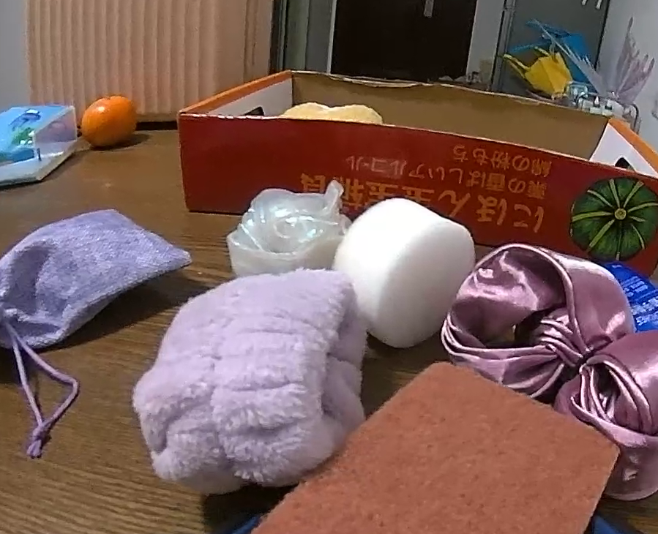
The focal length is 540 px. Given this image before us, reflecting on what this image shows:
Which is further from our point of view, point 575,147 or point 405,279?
point 575,147

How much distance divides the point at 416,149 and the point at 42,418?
0.799 feet

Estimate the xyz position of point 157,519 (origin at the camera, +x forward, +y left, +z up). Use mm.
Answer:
(158, 59, -78)

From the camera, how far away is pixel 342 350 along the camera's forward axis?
0.578ft

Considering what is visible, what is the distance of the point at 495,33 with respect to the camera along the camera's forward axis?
4331mm

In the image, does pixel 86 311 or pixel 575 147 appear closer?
pixel 86 311

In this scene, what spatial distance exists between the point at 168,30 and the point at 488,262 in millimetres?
505

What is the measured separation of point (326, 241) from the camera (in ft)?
0.751

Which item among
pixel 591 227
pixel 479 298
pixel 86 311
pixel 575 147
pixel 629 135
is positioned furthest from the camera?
pixel 575 147

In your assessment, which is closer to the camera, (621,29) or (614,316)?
(614,316)

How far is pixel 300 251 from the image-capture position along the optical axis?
0.226 meters

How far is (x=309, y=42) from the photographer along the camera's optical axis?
4083 millimetres

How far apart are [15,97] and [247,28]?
10.762 ft

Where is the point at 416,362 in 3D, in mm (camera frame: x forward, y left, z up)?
(230, -37, -41)

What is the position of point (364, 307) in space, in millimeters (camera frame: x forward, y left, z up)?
(212, -14, -16)

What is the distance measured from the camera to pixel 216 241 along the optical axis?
33.6 cm

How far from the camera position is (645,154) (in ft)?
1.182

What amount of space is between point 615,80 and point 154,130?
2291mm

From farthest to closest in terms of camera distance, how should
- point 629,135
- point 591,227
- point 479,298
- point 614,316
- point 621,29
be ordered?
point 621,29 > point 629,135 > point 591,227 > point 479,298 > point 614,316

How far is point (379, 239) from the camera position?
0.214 metres

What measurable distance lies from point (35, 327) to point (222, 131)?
170mm

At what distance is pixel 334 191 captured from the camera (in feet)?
0.811
